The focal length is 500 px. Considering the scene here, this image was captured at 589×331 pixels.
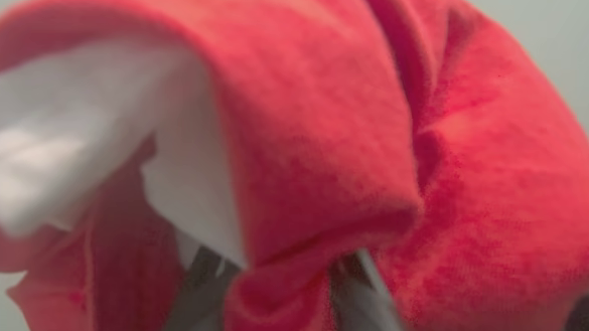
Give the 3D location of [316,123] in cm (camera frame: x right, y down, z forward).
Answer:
(0.3, -0.6, 6.7)

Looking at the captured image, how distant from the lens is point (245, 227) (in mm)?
70

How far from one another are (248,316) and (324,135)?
2.9 centimetres

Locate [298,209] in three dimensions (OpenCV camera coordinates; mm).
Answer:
(0, 6, 69)

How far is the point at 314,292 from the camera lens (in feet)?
0.250

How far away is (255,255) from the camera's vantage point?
7.1 centimetres

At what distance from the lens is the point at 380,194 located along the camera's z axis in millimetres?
71

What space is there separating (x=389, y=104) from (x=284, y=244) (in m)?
0.027

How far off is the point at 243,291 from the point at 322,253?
0.013 meters

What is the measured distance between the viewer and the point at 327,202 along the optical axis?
0.227 ft

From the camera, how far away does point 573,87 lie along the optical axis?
3.843 ft

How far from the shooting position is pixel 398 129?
2.96 inches

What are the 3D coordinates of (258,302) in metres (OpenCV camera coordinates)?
(-0.006, 0.021, 0.075)

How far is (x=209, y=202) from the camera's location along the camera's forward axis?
0.074 meters

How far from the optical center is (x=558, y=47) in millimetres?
1165
